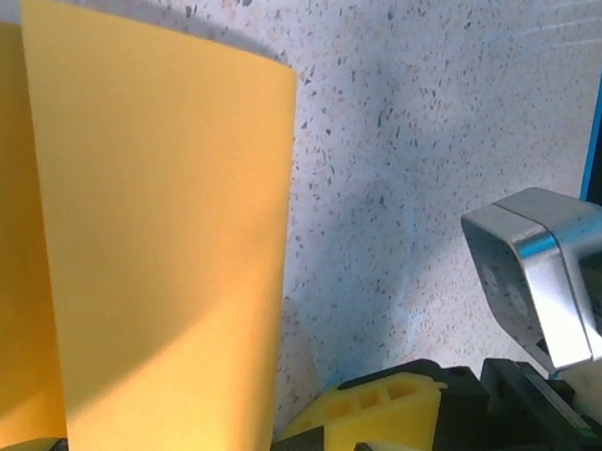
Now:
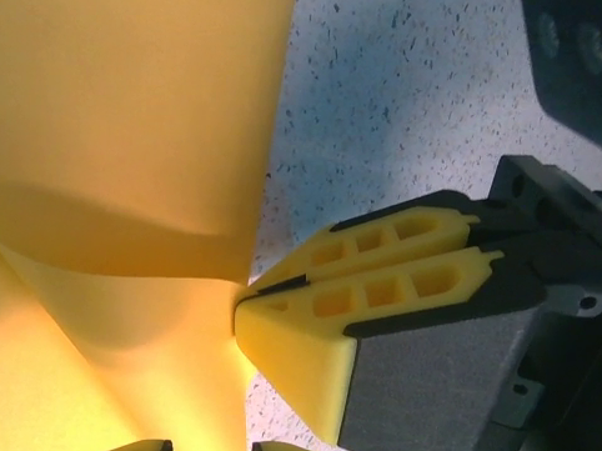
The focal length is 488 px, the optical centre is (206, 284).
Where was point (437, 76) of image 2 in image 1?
[422, 150]
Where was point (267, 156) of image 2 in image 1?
[284, 282]
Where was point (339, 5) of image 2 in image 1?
[330, 128]
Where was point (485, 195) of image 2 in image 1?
hidden
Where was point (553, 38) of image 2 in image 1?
moved
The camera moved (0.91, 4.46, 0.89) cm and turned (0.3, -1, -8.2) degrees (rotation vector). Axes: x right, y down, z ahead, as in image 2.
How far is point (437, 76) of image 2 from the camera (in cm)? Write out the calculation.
In image 1: (422, 150)
Lens distortion: small
Without the rotation = (422, 150) rotated by (-0.3, 1, 8.2) degrees = (449, 185)
Disparity in y = 185 − 76 = 109 px
Pixels from centre = 185 − 284 = -99 px
Depth = (focal length × move down − pixels from centre × move ahead) / disparity = (488 × 4.46 − (-99) × 0.89) / 109 = (2176.48 − (-88.11)) / 109 = 2264.59 / 109 = 20.8 cm
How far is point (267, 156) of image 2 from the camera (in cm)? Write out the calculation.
In image 1: (284, 282)
Lens distortion: small
Without the rotation = (284, 282) rotated by (-0.3, 1, 8.2) degrees = (292, 296)
Disparity in y = 296 − 156 = 140 px
Pixels from centre = 296 − 284 = 12 px
Depth = (focal length × move down − pixels from centre × move ahead) / disparity = (488 × 4.46 − 12 × 0.89) / 140 = (2176.48 − 10.68) / 140 = 2165.8 / 140 = 15.5 cm
